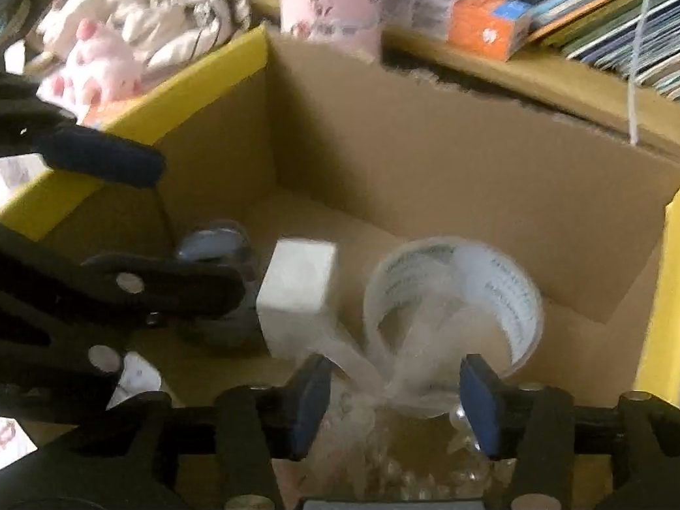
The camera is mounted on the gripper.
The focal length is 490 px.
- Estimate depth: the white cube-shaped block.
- Maybe 207mm.
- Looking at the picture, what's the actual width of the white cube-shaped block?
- roughly 34mm
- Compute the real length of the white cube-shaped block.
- 58mm end to end.
